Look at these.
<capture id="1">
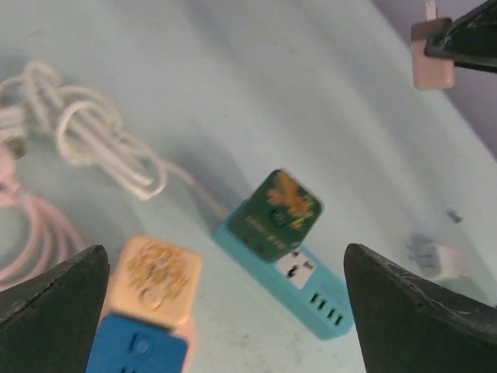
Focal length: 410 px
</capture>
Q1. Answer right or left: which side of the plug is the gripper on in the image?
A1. right

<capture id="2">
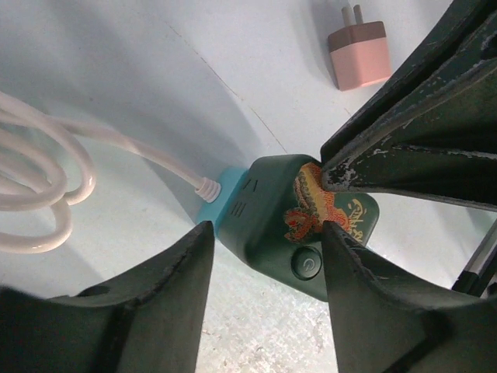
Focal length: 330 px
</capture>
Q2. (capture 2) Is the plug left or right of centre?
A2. right

